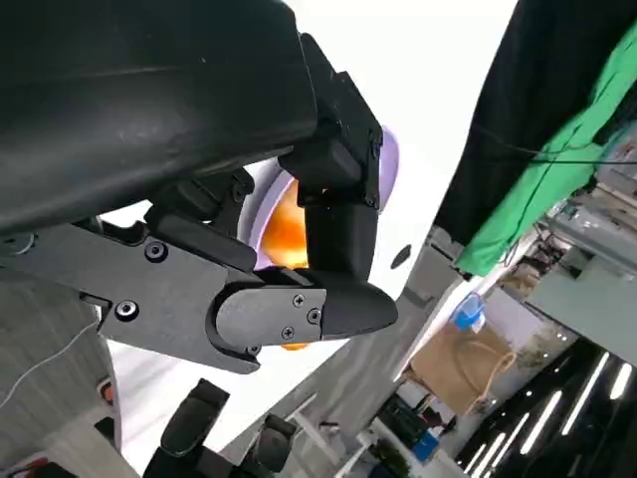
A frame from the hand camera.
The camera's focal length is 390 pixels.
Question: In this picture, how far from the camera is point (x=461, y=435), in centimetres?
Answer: 545.5 cm.

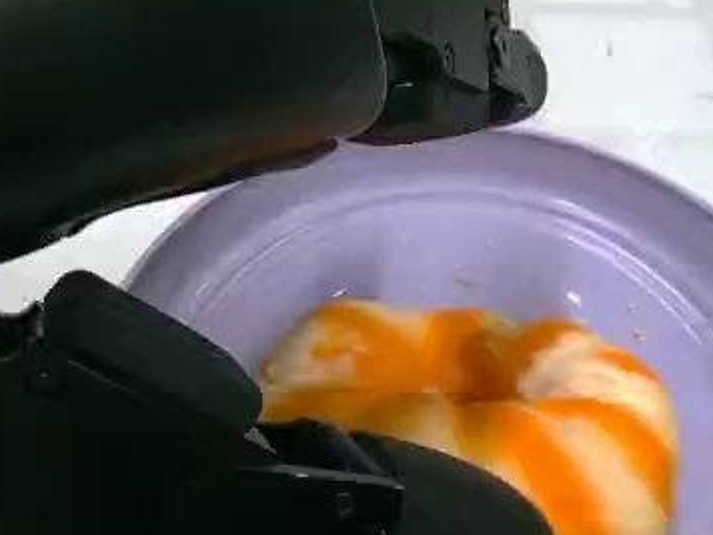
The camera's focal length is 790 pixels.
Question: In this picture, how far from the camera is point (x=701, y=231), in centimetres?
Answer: 23.5 cm.

